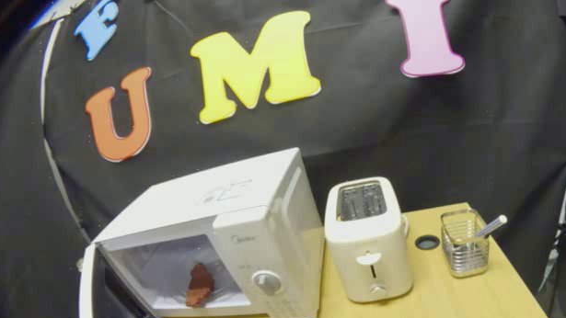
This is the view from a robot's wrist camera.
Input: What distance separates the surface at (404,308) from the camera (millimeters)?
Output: approximately 384 mm
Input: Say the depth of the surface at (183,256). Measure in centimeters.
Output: approximately 69.3 cm
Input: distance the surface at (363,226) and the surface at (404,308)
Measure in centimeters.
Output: approximately 17.5 cm
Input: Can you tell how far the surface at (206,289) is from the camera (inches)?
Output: approximately 20.4 in
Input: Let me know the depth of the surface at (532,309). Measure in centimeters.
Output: approximately 25.9 cm
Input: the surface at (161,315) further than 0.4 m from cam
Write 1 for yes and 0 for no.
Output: 1
